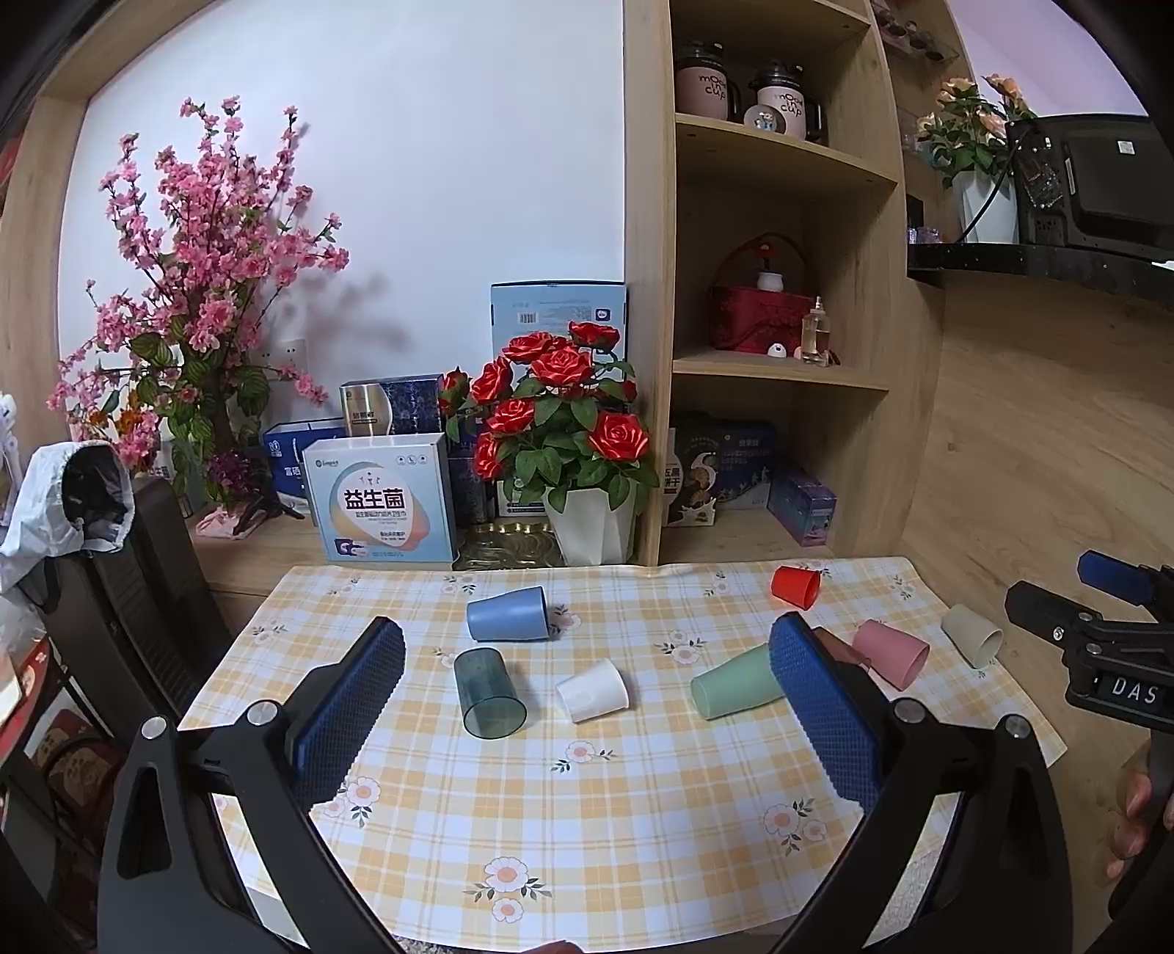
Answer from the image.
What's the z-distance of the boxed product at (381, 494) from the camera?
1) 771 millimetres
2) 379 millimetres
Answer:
1) 771 millimetres
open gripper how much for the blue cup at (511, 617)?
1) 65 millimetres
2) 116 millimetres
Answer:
1) 65 millimetres
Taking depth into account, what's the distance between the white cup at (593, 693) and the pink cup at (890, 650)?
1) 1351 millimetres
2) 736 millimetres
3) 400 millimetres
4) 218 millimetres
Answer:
3) 400 millimetres
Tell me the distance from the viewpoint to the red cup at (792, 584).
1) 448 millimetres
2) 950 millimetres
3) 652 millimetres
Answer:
3) 652 millimetres
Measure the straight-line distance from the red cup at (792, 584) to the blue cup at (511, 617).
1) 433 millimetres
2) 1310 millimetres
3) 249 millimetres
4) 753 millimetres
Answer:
1) 433 millimetres
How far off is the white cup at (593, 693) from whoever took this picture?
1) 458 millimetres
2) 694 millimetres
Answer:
1) 458 millimetres
